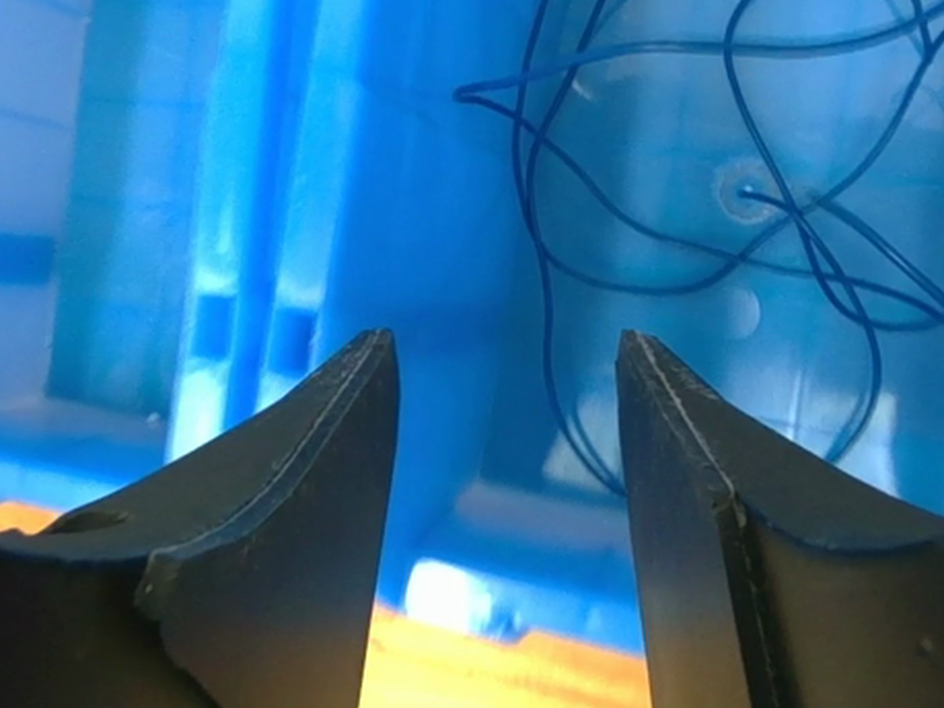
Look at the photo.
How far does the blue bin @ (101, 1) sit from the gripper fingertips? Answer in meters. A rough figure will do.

0.23 metres

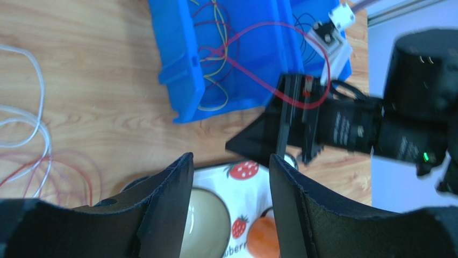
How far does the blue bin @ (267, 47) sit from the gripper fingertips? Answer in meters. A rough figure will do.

0.24 metres

